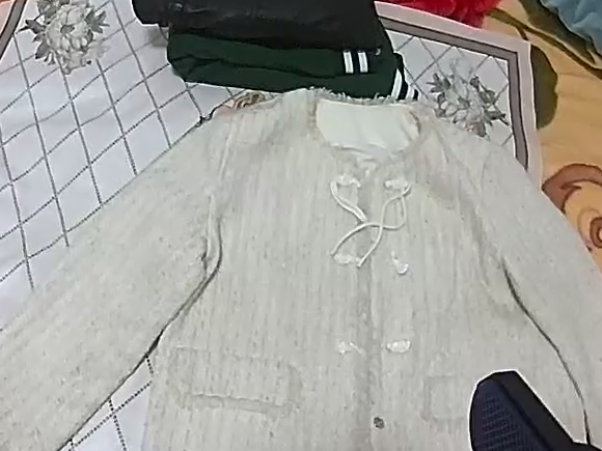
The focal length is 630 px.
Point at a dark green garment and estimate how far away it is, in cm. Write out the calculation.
Pixel: (202, 58)
Edge pixels: (168, 56), (406, 78)
Size in the image = sqrt((406 - 168)^2 + (78 - 56)^2) = 239 px
Real size: about 34.2 cm
Distance from the camera = focal length * real size / size in the image = 630 * 34.2 / 239 = 90.2 cm
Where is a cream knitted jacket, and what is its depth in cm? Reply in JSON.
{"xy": [324, 302], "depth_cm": 73.2}
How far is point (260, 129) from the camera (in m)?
0.813
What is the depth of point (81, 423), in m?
0.643
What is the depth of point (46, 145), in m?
0.832
